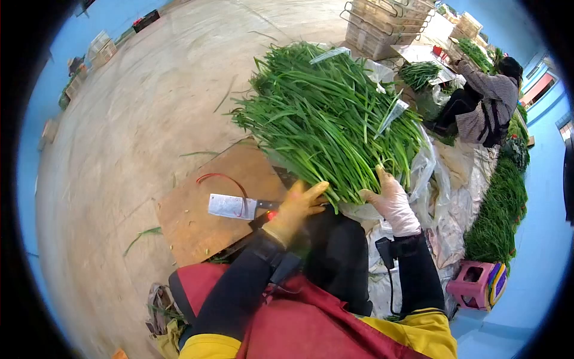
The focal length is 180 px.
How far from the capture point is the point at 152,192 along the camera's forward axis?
2.567 ft

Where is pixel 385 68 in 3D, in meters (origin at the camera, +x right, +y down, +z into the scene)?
(0.269, -0.345, 0.449)

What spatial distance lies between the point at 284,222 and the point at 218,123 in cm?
88.2

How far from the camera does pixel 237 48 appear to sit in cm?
116.3

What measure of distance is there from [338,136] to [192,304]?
0.554m

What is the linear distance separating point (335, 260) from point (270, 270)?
0.555 ft

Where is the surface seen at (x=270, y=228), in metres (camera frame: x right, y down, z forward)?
(-0.055, 0.095, 0.349)

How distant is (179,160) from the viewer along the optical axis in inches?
35.21

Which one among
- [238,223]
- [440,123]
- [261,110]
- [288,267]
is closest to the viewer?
[288,267]

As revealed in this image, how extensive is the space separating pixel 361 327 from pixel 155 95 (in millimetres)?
1692

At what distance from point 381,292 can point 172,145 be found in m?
1.458

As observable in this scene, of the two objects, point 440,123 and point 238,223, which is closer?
point 238,223

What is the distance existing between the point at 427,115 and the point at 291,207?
1.164 m

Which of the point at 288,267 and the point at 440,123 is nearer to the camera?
the point at 288,267

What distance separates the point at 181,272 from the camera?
0.376 metres

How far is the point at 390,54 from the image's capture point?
124.2 centimetres

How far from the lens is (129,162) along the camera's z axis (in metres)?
0.822

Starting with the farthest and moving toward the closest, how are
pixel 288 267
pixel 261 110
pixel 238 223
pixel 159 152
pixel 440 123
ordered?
pixel 440 123 → pixel 159 152 → pixel 238 223 → pixel 261 110 → pixel 288 267

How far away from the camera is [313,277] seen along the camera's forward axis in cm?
41.9

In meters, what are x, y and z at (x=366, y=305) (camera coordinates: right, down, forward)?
(0.190, 0.352, 0.404)

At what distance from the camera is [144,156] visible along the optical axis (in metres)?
0.849

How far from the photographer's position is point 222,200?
57.6cm
